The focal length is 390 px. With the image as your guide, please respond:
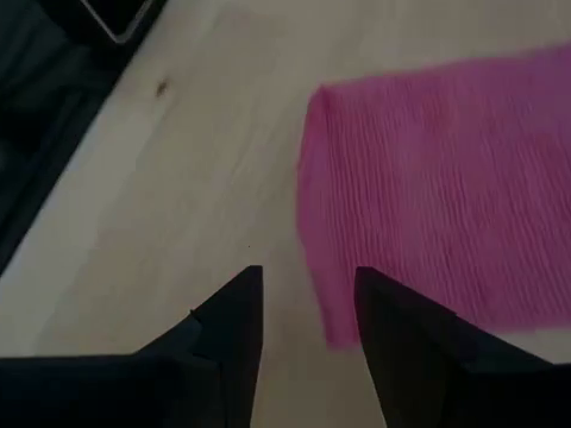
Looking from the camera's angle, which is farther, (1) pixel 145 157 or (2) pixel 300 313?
(1) pixel 145 157

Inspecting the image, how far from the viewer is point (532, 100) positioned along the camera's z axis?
0.145 meters

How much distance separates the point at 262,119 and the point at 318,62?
0.036 meters

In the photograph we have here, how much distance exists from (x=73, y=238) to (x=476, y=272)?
153 millimetres

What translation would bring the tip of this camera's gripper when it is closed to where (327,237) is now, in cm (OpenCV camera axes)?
(0.8, -1.1, 2.9)

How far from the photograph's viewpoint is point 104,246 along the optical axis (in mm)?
152

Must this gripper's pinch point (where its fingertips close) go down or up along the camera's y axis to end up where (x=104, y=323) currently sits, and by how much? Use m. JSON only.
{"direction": "down", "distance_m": 0.022}

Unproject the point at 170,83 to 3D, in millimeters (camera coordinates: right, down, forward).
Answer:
(-54, -61, 178)

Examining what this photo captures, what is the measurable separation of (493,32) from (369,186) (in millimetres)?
85

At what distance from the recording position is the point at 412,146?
0.480ft

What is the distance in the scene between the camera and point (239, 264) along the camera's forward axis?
0.460ft

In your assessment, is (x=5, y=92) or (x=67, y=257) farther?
(x=5, y=92)

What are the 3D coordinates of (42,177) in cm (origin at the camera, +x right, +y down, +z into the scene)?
(-10.9, -1.6, 16.8)

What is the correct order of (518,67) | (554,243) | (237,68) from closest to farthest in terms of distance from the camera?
(554,243)
(518,67)
(237,68)

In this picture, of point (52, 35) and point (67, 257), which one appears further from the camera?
point (52, 35)

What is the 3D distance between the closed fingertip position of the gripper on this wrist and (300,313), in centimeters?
2.6

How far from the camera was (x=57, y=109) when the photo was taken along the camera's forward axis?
0.583 ft

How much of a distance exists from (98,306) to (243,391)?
0.092m

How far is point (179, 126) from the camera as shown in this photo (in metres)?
0.168

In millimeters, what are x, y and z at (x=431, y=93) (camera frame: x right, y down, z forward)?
(57, -47, 153)

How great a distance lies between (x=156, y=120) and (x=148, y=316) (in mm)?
86

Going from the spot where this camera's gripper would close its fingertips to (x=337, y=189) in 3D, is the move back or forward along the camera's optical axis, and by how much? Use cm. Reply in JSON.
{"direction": "forward", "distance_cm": 3.5}

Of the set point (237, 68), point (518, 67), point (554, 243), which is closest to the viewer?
point (554, 243)

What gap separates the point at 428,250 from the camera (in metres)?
0.131

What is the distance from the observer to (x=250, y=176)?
15.3 cm

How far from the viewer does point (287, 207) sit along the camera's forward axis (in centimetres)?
14.5

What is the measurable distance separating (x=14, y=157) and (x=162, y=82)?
77mm
